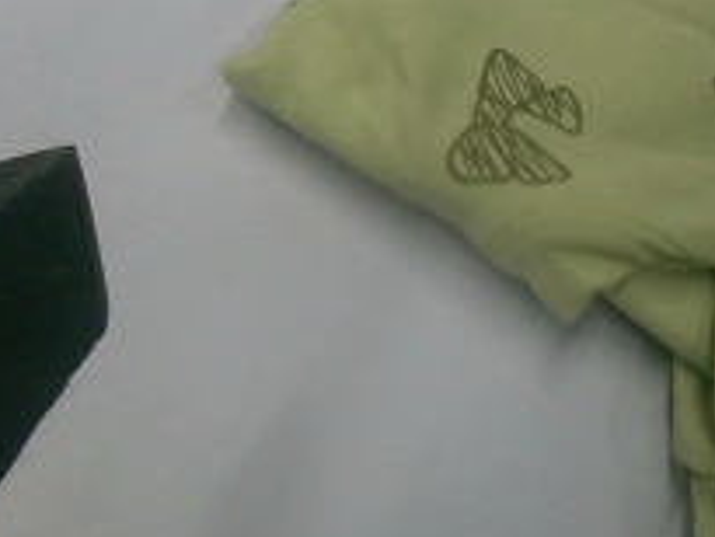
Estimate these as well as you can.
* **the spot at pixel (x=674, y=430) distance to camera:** 19 cm
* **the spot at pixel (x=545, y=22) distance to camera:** 21 cm
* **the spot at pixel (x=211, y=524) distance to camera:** 18 cm
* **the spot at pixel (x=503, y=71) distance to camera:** 20 cm
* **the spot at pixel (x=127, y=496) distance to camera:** 18 cm
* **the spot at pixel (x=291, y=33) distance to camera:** 20 cm
